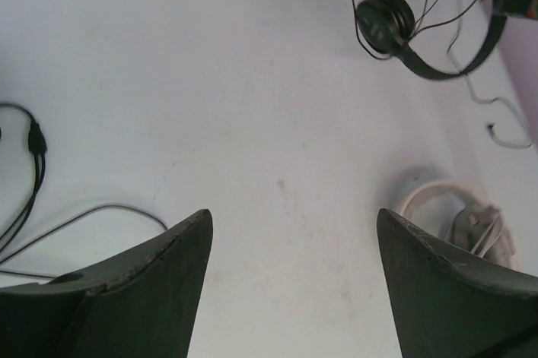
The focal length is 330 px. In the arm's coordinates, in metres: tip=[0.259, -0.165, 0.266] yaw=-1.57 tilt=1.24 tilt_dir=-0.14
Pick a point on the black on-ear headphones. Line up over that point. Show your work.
Black on-ear headphones: pixel (384, 16)
Where the gripper would land: (211, 259)
Error right in the image ≈ 0.133 m
Error up in the image ≈ 0.241 m
Image right, in the arm's axes = (cos(yaw), sin(yaw)) = (cos(-1.57), sin(-1.57)) = (0.001, -1.000)
Image up, in the arm's axes = (-sin(yaw), cos(yaw)) = (1.000, 0.001)
Move = error right * image right + error up * image up = 0.133 * (0.001, -1.000) + 0.241 * (1.000, 0.001) = (0.241, -0.133) m
Goal = tip + move = (0.259, -0.165) + (0.241, -0.133) = (0.500, -0.298) m
Length of the move = sqrt(0.241^2 + (-0.133)^2) = 0.275 m
Lined up before moving (within 0.02 m)? 0.275 >= 0.02, so no
